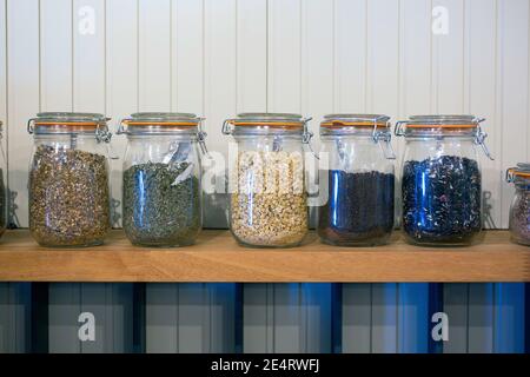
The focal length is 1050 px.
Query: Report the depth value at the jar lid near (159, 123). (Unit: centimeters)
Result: Close to 143.8 cm.
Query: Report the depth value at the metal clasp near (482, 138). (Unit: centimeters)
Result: Close to 146.7 cm.
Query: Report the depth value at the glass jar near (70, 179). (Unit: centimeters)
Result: Close to 141.2 cm.
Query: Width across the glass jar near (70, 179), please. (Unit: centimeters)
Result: Approximately 10.7 cm.
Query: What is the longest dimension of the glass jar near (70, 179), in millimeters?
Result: That's around 180 mm.
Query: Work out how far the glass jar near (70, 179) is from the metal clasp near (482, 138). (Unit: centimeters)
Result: approx 57.2 cm
